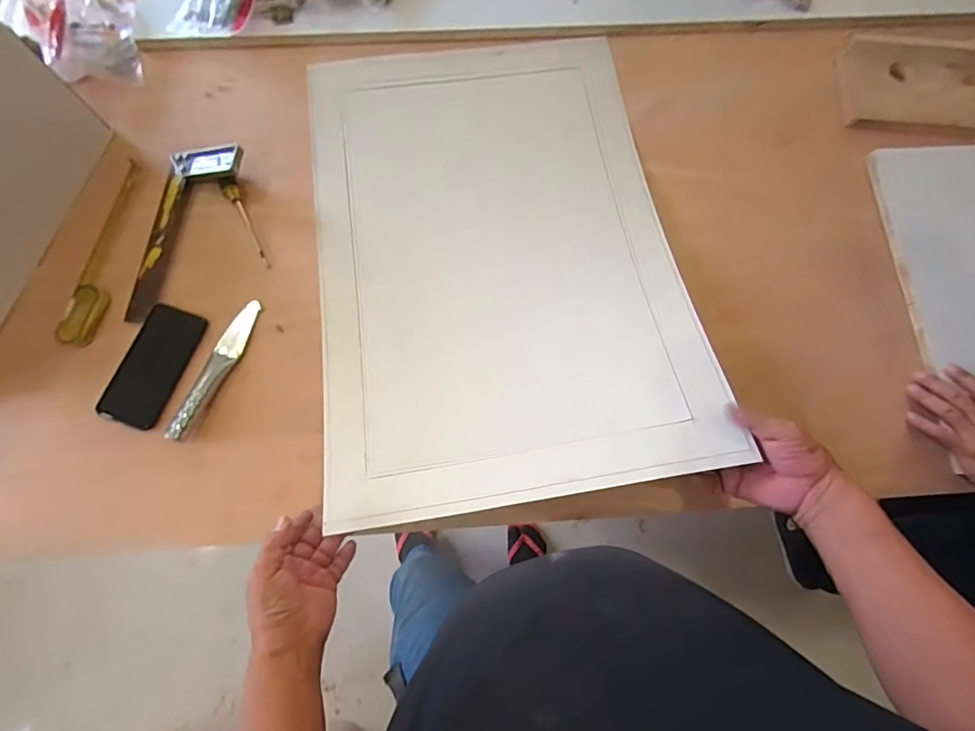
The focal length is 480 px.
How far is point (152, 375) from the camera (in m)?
0.628
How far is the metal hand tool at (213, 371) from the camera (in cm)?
62.1
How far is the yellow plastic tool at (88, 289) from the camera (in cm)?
65.8
